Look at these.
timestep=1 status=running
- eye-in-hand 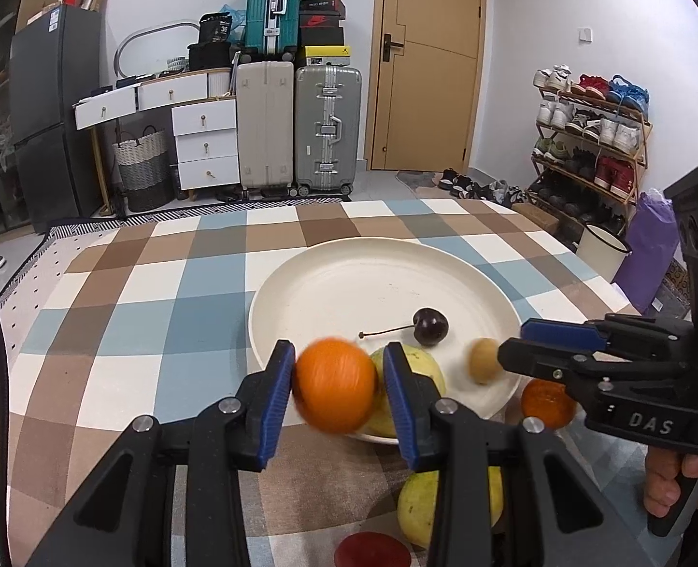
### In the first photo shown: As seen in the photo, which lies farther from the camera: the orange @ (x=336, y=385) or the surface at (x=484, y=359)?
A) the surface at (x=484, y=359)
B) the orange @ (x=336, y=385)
A) the surface at (x=484, y=359)

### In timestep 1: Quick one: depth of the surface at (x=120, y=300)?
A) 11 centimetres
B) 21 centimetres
B) 21 centimetres

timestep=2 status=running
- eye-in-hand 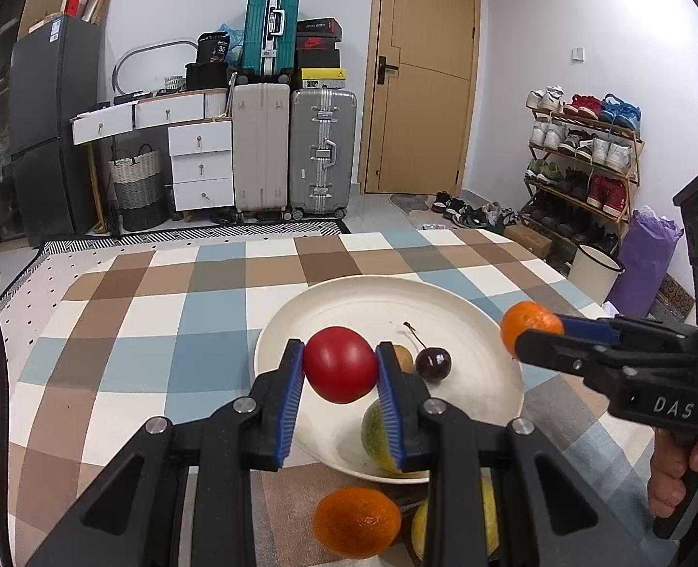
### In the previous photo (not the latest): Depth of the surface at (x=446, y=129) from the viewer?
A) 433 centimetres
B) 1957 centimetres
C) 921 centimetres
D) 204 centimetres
D) 204 centimetres

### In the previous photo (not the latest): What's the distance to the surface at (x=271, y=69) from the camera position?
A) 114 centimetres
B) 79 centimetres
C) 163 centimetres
A) 114 centimetres

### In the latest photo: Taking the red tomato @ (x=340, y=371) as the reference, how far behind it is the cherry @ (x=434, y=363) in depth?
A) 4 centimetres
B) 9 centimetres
B) 9 centimetres

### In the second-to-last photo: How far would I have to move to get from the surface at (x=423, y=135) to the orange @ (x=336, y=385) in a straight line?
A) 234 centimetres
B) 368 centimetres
A) 234 centimetres

